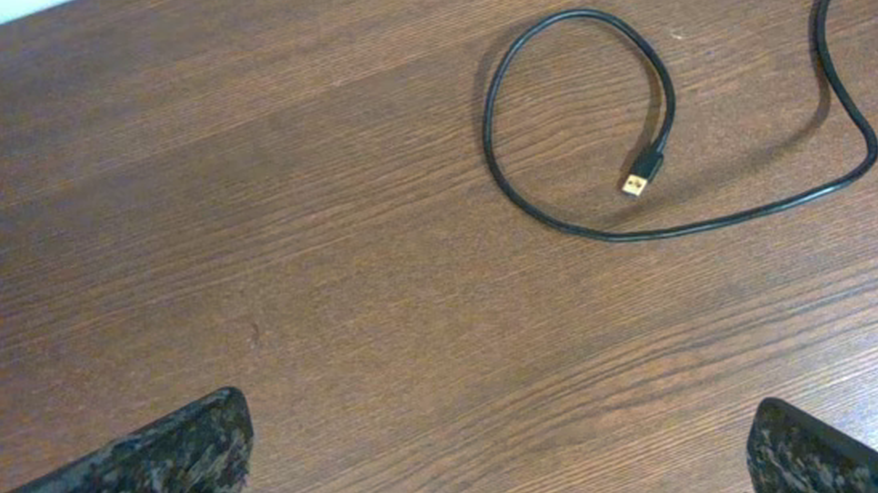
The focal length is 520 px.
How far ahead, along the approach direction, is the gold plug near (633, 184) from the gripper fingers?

245 millimeters.

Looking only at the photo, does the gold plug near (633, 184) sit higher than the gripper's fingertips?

Yes.

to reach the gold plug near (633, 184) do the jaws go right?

Yes.

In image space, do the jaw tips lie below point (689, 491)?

No.

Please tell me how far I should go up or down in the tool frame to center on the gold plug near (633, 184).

44 millimeters down.

